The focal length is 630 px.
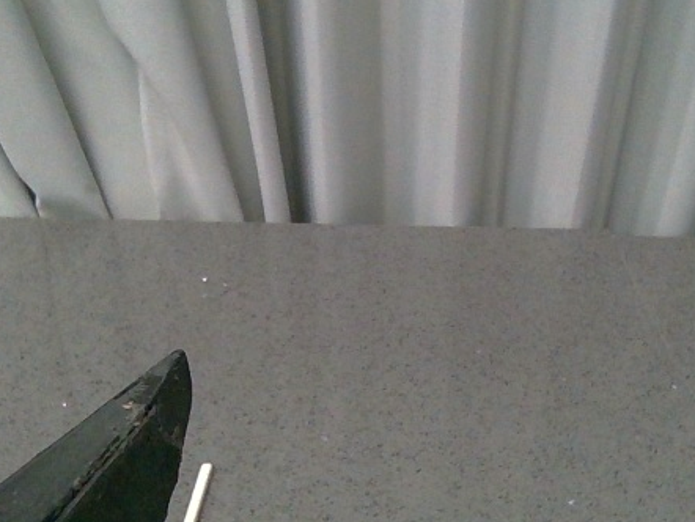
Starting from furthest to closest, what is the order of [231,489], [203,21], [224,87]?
[224,87]
[203,21]
[231,489]

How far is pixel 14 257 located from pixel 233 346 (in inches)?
11.36

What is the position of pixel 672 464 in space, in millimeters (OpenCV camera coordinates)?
(220, 138, 417)

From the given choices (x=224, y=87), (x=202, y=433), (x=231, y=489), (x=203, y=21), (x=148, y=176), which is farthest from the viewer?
(x=148, y=176)

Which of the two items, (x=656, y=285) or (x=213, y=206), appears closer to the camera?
(x=656, y=285)

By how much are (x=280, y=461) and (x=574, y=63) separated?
0.454 m

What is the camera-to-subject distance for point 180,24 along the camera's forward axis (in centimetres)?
59.1

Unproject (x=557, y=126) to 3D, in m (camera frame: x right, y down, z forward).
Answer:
(0.220, -0.141, 0.638)

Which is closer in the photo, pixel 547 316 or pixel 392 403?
pixel 392 403

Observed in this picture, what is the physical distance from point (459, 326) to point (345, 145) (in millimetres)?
246

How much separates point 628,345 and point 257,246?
37.3 centimetres

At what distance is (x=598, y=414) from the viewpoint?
0.456 m

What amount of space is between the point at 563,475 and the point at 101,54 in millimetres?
566

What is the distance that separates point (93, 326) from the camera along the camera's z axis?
0.567 m

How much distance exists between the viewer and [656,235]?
2.247 feet

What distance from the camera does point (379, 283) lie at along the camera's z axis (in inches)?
23.79

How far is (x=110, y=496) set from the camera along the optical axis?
7.9cm

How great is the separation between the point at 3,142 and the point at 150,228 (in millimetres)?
170

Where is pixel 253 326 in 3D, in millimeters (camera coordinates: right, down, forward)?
(-81, 56, 557)

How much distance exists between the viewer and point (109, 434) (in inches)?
3.16

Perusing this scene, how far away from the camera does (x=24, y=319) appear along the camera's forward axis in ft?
1.896

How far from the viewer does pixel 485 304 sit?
1.868 feet

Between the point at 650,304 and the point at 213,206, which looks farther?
the point at 213,206
